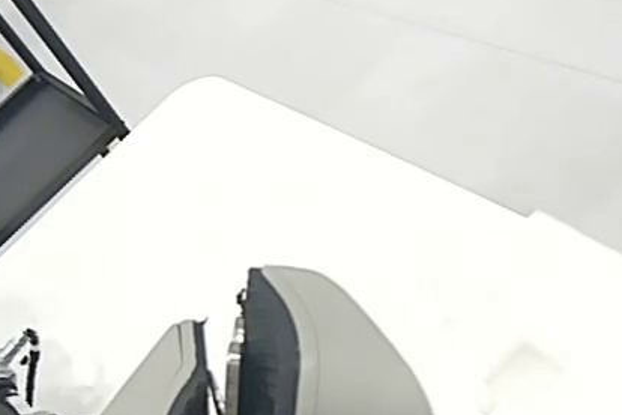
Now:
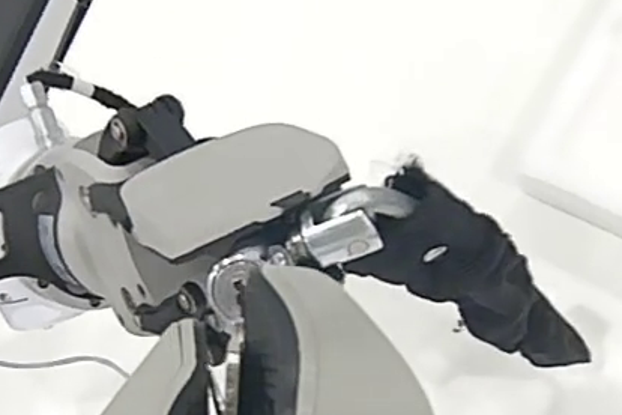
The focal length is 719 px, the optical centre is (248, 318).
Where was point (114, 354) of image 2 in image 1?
out of view
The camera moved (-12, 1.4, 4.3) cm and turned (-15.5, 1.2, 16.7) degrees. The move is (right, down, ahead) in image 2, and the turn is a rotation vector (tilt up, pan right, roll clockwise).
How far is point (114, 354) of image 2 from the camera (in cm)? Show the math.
Same point in image 1: out of view, so can't triangulate
Depth by eye ≈ 61.3 cm
